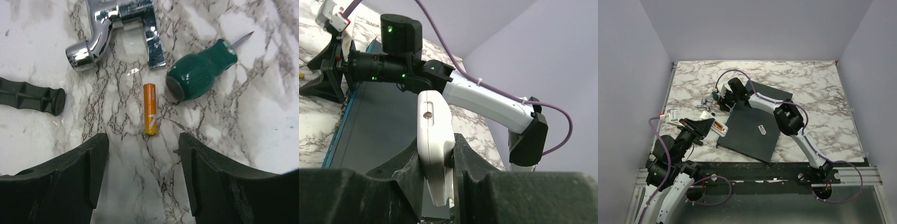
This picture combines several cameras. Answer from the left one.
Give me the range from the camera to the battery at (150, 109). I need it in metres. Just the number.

0.153

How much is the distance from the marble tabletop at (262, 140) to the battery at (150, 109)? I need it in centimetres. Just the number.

10.4

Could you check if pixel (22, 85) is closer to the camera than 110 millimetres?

nope

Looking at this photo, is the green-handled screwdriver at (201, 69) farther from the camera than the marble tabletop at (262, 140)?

nope

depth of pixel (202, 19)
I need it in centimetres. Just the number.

17.4

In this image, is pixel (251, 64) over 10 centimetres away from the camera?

yep

